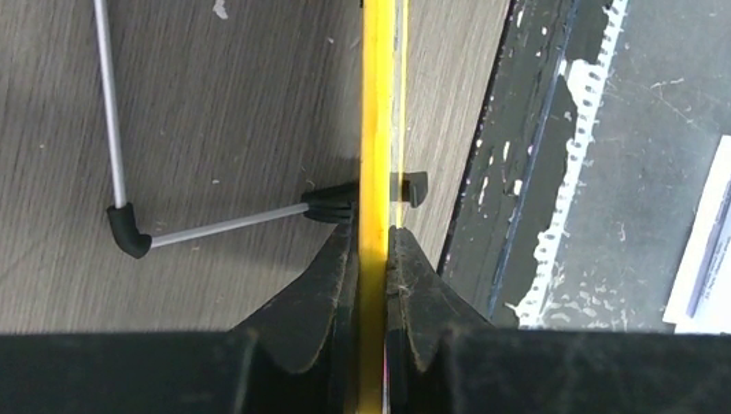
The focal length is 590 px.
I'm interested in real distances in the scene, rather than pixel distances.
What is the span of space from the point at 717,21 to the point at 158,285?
0.56 m

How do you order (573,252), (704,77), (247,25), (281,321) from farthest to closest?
(704,77)
(573,252)
(247,25)
(281,321)

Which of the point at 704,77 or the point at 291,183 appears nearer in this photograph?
the point at 291,183

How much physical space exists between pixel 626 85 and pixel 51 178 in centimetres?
43.1

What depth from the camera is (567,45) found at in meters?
0.43

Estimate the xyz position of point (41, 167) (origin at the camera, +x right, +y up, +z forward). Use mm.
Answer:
(-133, 16, 245)

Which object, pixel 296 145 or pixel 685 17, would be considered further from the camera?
pixel 685 17

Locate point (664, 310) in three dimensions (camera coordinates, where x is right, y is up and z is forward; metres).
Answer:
(0.323, -0.111, 0.639)

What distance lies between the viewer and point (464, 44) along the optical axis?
368 millimetres

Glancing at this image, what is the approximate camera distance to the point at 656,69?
50.7 centimetres

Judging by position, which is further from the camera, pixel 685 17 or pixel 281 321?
pixel 685 17

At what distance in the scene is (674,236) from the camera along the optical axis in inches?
24.04

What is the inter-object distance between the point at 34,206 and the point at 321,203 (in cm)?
13.9

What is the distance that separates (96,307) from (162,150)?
0.255 feet

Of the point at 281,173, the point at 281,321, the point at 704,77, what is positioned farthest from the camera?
the point at 704,77

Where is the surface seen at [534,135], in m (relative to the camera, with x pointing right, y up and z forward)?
(0.124, 0.053, 0.431)

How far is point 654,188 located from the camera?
55.7 cm

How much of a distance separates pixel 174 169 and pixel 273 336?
216mm

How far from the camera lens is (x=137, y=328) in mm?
290

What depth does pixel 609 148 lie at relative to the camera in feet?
1.62

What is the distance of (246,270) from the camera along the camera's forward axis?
0.32 meters

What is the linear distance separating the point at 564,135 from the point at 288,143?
0.24 metres

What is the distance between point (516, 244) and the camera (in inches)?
17.73
